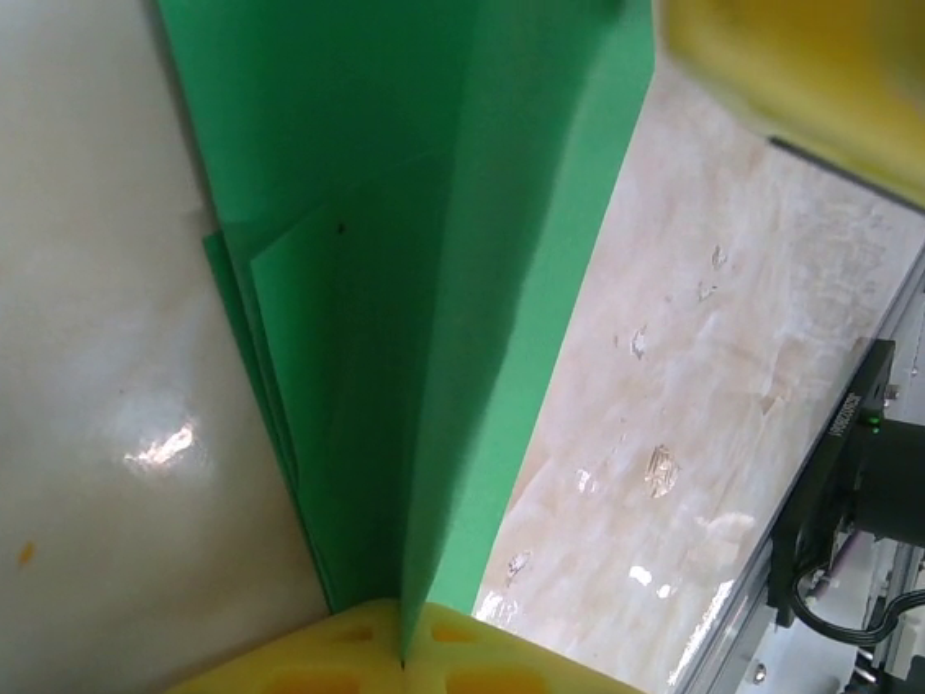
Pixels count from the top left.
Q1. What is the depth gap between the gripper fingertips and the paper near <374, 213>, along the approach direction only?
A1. 0.3 inches

